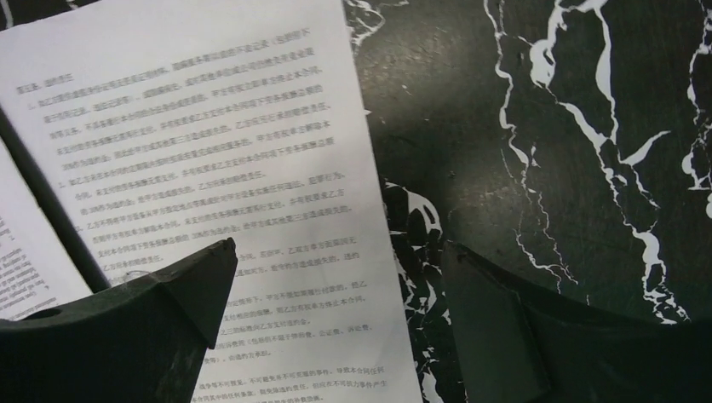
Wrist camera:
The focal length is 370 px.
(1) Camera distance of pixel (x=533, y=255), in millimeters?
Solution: 192
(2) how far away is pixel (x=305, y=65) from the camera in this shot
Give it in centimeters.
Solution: 18.1
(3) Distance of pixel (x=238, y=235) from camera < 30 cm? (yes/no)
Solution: Yes
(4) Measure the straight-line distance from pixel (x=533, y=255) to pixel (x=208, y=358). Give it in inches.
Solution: 7.8
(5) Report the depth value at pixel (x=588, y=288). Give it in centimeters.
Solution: 19.3
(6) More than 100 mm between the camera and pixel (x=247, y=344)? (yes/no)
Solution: Yes
